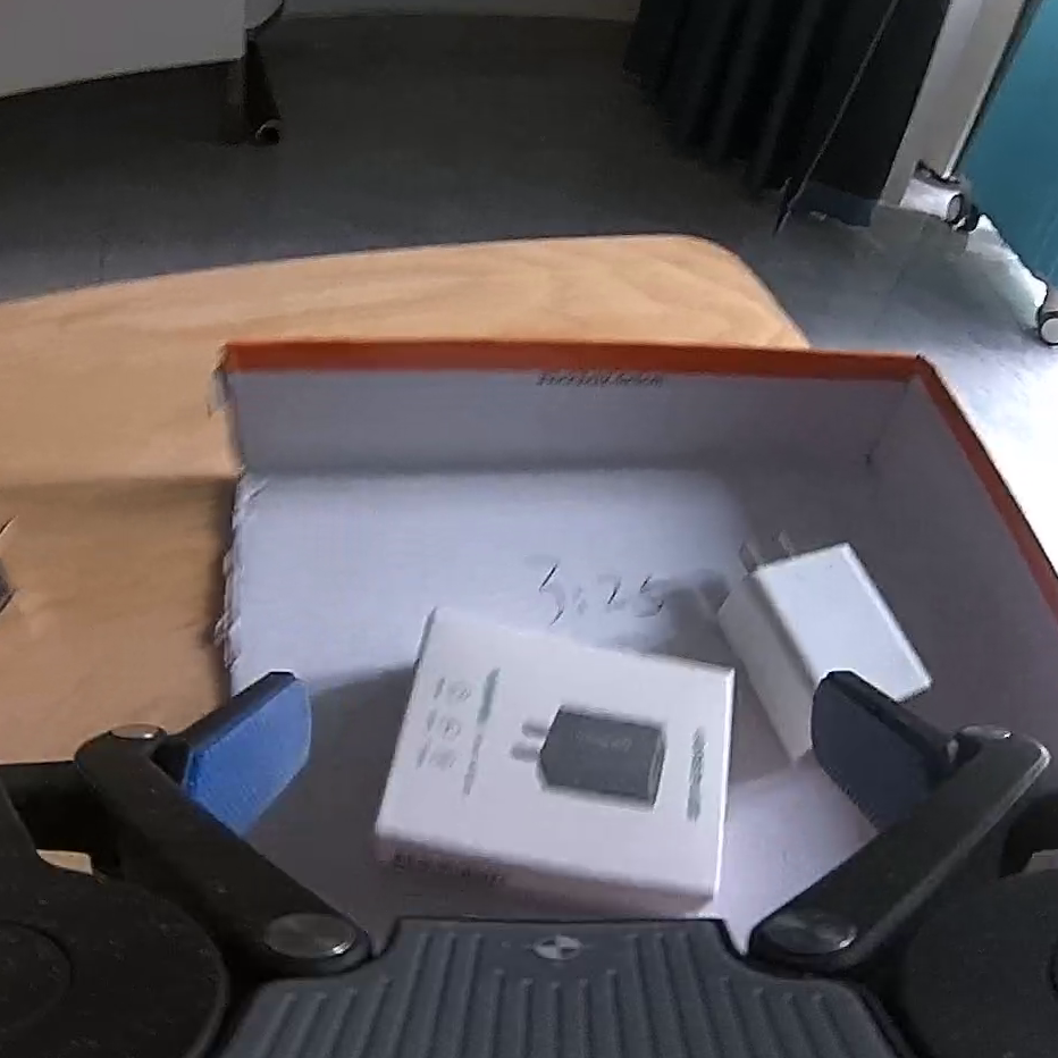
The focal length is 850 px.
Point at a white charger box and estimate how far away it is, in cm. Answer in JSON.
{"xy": [552, 766], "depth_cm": 17.7}
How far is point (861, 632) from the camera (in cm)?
21.7
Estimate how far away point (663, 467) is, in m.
0.28
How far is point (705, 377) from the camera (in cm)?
25.6
